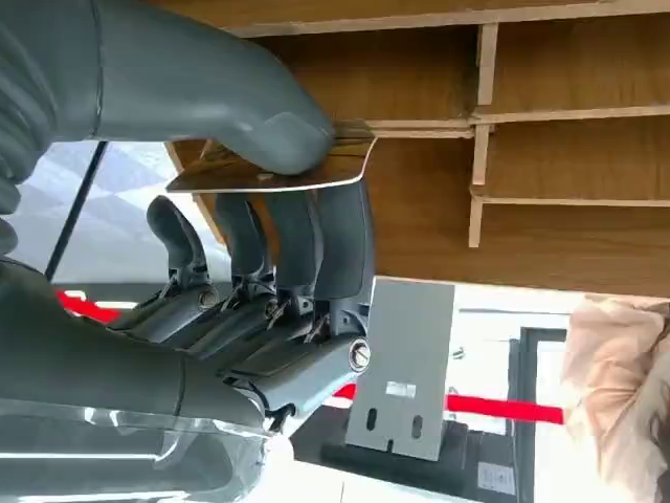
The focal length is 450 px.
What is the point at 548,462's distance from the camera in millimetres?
3087

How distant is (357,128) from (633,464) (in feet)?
2.447

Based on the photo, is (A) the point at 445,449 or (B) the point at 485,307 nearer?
(A) the point at 445,449

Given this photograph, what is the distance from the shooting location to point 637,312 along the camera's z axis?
0.721m

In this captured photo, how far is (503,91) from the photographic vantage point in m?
0.119

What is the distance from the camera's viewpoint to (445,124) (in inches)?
4.87

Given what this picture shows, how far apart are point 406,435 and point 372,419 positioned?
3.46 inches

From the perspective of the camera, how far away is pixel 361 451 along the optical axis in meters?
1.021

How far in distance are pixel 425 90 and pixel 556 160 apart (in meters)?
0.045

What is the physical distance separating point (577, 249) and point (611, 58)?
0.195 feet

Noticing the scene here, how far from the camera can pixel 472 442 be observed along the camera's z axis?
1.082 metres

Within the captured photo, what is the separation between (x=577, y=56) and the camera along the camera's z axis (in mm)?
118

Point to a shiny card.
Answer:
[280,181]

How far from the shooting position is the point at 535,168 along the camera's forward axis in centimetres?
13.6

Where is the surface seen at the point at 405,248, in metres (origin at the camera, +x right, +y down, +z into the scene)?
(0.025, -0.001, 0.164)

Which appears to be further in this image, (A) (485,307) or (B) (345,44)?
(A) (485,307)

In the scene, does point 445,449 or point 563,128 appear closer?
point 563,128

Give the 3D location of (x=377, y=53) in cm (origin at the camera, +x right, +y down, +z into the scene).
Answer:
(1.3, -6.0, 13.7)
